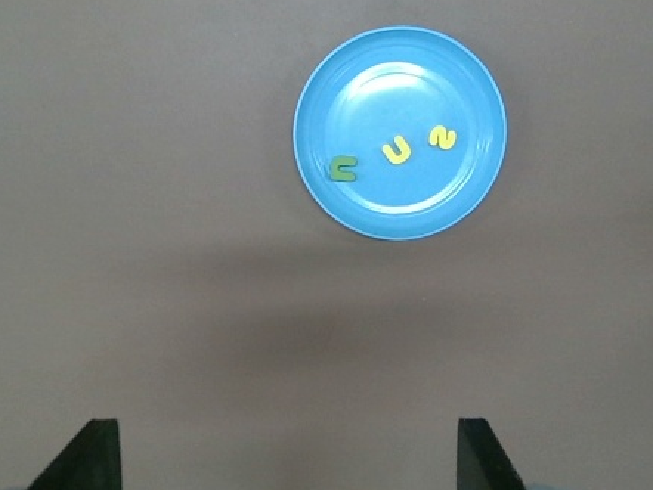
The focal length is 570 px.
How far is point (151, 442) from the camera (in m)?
0.612
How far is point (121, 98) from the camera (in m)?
0.547
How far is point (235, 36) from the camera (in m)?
0.535
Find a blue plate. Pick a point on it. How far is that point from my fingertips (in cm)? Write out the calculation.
Where the fingertips would meet: at (290, 430), depth ≈ 16.4 cm
Blue plate: at (399, 127), depth ≈ 54.6 cm
Forward = object depth - fingertip depth = 54.6 - 16.4 = 38.2 cm
Right of the fingertips ≈ 8.0 cm
Down from the fingertips ≈ -14.5 cm
Straight-line distance = sqrt(forward^2 + right^2 + down^2) = sqrt(38.2^2 + 8.0^2 + (-14.5)^2) = 41.6 cm
